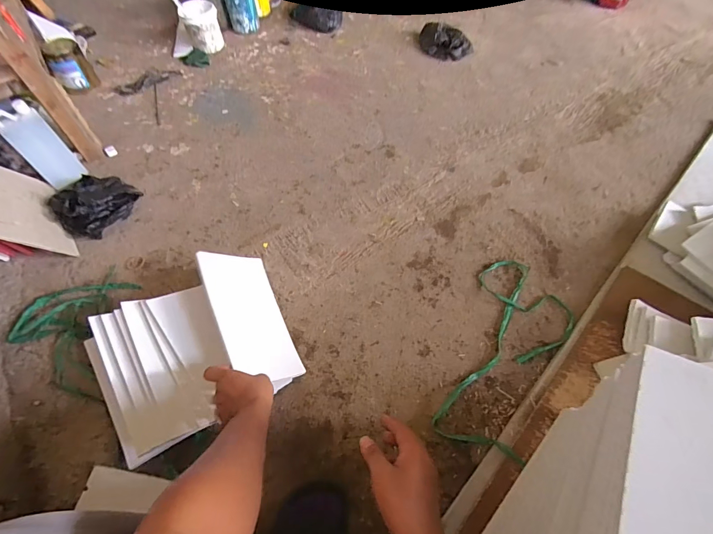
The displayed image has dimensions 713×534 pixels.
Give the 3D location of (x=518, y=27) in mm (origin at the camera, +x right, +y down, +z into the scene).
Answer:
(602, -891, 1376)

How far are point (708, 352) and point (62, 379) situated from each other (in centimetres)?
117.6

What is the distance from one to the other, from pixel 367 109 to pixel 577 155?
0.618 metres

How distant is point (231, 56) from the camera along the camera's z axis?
4.210 ft

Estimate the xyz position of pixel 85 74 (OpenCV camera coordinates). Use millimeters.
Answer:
(-848, -601, 1160)

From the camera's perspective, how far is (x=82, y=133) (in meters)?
0.981

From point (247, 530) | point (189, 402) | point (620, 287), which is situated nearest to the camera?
point (247, 530)

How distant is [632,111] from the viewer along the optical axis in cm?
110.9

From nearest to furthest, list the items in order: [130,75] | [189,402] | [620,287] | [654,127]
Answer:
[189,402], [620,287], [654,127], [130,75]

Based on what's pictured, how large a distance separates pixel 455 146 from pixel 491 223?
0.961 feet

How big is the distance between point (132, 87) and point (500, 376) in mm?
1371

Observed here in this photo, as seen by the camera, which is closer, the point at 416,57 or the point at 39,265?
the point at 39,265

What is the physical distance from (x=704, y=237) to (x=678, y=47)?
0.908 m

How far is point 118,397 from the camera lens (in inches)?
25.33

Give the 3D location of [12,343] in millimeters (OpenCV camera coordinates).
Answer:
(-697, 155, 751)

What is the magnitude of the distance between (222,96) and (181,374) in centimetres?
91.2

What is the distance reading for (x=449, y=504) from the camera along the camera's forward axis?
626 millimetres

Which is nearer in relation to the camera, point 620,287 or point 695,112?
point 620,287

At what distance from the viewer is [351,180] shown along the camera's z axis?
3.322 feet

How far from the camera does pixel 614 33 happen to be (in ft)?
4.405

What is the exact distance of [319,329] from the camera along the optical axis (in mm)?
799

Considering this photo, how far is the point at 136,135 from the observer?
109.3cm
